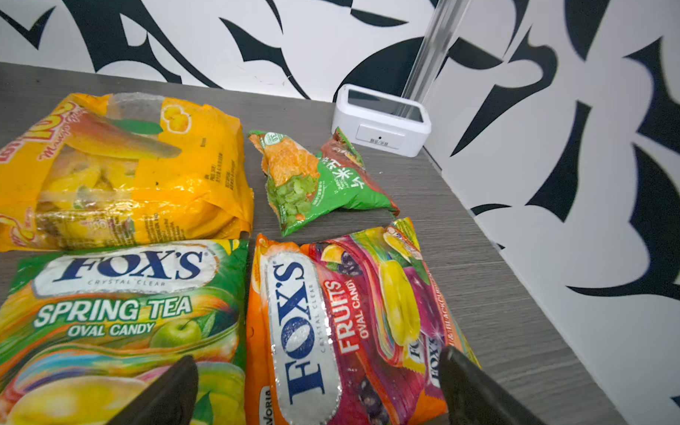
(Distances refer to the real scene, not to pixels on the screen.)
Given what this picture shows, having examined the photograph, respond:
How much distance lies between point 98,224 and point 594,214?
0.424m

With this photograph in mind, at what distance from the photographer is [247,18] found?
37.0cm

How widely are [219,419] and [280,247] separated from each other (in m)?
0.097

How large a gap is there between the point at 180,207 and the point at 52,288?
0.247ft

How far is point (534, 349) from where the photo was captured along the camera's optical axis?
0.716 ft

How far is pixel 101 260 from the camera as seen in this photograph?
14.3 centimetres

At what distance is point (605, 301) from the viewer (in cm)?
26.4

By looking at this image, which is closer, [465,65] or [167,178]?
[167,178]

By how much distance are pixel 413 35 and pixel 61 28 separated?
53.2cm

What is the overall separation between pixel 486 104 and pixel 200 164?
0.392m

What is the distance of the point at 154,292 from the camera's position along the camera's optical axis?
140mm

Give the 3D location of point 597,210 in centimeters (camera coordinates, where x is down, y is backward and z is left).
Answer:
(-0.2, -27.1, -25.3)

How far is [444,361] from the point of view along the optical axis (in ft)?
0.304

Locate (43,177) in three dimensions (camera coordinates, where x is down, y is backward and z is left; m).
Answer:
(-0.021, -0.141, 0.187)

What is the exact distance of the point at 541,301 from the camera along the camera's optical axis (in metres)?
0.317

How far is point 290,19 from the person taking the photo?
0.387 metres

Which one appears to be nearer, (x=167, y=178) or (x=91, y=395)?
(x=91, y=395)

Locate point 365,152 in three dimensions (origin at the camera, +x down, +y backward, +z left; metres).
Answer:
(-0.080, -0.362, -0.033)

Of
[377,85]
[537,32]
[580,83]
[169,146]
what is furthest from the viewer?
[377,85]

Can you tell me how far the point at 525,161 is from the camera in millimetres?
334

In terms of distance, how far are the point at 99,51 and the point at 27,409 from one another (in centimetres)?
45.1

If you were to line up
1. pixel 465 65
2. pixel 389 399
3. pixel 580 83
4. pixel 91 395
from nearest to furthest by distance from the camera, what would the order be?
pixel 91 395 → pixel 389 399 → pixel 580 83 → pixel 465 65

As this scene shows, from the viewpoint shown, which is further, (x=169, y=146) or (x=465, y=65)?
(x=465, y=65)
